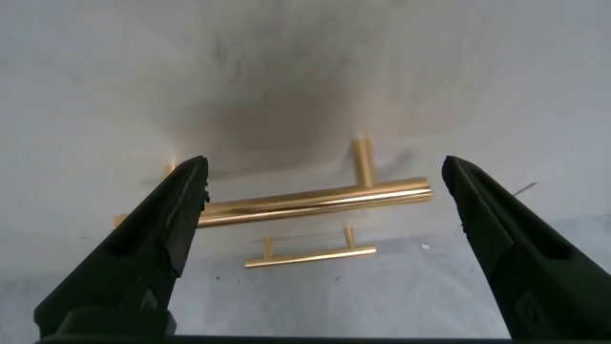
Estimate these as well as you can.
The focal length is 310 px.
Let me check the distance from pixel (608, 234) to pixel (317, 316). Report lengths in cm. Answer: 45.5 cm
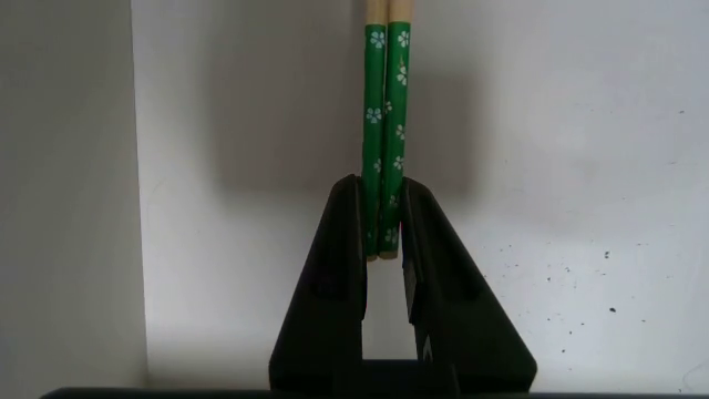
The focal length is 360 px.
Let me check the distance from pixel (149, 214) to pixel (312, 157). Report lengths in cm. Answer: 7.1 cm
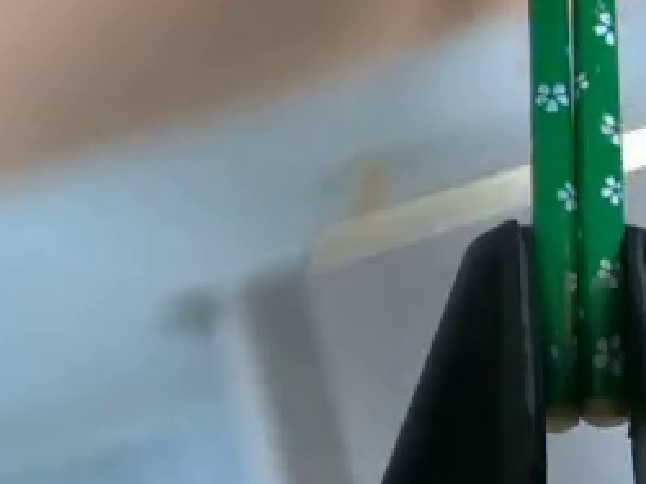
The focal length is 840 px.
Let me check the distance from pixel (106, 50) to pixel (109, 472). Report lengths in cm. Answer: 88.9 cm
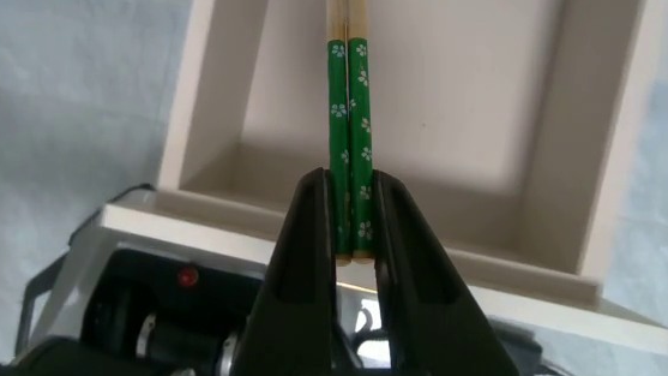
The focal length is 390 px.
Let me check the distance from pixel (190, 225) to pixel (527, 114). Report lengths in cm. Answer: 34.6 cm
